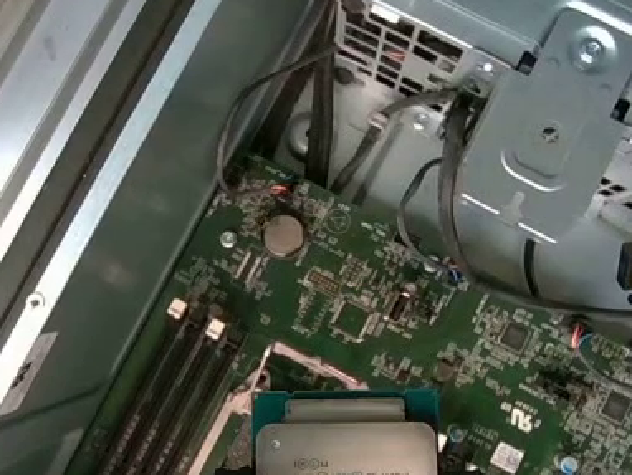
how about the spot at (x=204, y=62), is it farther than 90 millimeters from the camera
A. Yes B. No
A
Distance of the spot at (x=15, y=416) from the lens?
A. 50 millimeters B. 105 millimeters C. 222 millimeters D. 24 millimeters
C
Who's closer to the camera, the spot at (x=217, y=70) or the spot at (x=234, y=409)?
A. the spot at (x=234, y=409) B. the spot at (x=217, y=70)
B
Where along the depth axis is the spot at (x=164, y=227), counting from the camera?
A. 193 millimeters B. 279 millimeters
B
Please give distance of the spot at (x=500, y=323) from the spot at (x=164, y=227).
A. 167 millimeters B. 94 millimeters
A
For this image, determine the depth of the spot at (x=603, y=460).
A. 159 millimeters B. 314 millimeters
B
